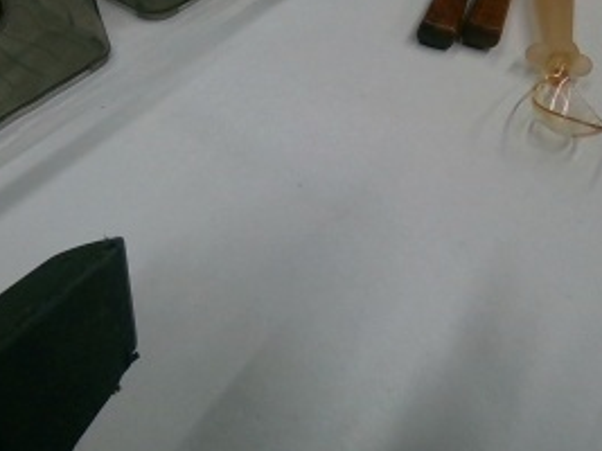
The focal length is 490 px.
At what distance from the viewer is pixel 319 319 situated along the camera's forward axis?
13.8 cm

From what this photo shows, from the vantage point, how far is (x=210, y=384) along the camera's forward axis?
12.7 cm

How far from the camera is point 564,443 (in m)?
0.120

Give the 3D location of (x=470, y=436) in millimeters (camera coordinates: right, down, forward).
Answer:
(43, 53, 121)

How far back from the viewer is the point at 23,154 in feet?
0.557

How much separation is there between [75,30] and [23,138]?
0.141 feet

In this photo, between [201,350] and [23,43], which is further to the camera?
[23,43]

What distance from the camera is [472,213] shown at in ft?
0.526

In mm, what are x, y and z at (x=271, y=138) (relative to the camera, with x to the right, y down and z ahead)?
(-10, -31, 177)

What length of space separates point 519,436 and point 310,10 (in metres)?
0.192

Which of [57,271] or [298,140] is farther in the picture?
[298,140]

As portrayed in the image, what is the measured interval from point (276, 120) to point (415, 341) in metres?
0.095

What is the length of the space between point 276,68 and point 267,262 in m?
0.091

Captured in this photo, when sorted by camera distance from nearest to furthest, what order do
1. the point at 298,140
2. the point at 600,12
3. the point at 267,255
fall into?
the point at 267,255 < the point at 298,140 < the point at 600,12

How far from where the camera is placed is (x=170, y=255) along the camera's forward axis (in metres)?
0.148

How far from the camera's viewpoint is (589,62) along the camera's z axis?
197 mm

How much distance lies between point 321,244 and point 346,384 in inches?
1.72

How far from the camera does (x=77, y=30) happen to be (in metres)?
0.179

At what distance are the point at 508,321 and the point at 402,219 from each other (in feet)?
0.146

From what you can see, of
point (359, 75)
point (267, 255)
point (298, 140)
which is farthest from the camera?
point (359, 75)

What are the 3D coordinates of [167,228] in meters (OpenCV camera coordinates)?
(-0.041, 0.001, 0.154)

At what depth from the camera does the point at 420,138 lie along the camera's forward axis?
18.0cm
